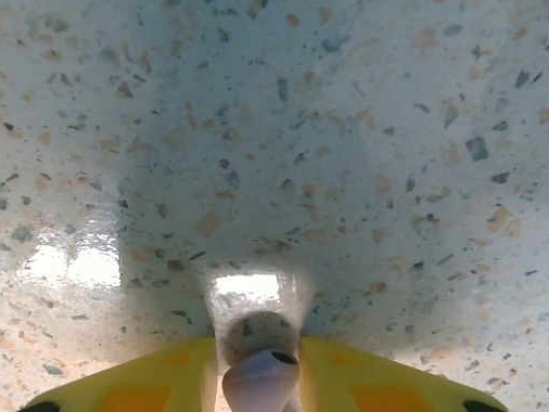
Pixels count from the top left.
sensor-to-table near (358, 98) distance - 70 mm
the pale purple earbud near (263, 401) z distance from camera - 88 mm
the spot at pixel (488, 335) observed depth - 95 mm
